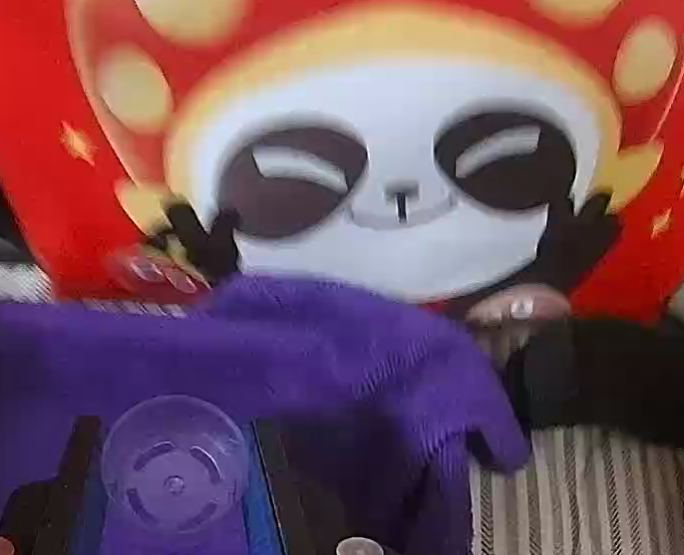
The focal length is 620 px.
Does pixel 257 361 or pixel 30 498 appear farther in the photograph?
pixel 257 361

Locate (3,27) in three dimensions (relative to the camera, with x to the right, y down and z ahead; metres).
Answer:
(-0.075, -0.059, 0.117)

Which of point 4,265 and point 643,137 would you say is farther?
point 4,265

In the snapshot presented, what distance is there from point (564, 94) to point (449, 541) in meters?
0.107

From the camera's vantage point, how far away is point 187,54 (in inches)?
4.92

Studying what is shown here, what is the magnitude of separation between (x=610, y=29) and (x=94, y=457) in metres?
0.137

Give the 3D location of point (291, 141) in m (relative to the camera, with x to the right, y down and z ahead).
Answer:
(-0.011, -0.032, 0.142)

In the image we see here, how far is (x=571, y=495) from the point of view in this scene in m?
0.182

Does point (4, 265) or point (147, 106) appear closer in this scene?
point (147, 106)

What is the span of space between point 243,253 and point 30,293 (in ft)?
0.305

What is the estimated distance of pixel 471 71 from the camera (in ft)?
0.423

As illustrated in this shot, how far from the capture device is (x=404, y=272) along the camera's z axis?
0.175 metres

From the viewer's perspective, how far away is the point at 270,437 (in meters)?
0.108

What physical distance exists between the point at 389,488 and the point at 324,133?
9.2 cm

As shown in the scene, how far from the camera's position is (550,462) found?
18.9cm

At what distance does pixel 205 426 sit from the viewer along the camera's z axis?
0.118 m

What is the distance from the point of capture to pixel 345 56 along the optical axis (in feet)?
0.414

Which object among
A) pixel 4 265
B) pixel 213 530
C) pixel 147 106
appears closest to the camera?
pixel 213 530

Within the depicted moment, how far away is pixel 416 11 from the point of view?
119mm

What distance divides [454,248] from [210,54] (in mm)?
84

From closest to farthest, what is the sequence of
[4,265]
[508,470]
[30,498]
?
[30,498] < [508,470] < [4,265]

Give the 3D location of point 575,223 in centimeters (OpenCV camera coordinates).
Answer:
(6.9, -1.5, 16.8)

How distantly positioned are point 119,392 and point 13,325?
3.7 cm
